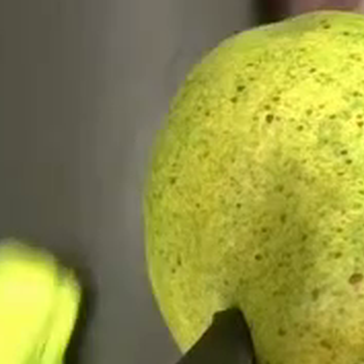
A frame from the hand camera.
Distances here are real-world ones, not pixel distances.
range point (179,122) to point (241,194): 0.022 m
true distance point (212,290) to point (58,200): 0.182 m
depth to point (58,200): 0.279 m
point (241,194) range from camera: 0.104 m
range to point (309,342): 0.085 m
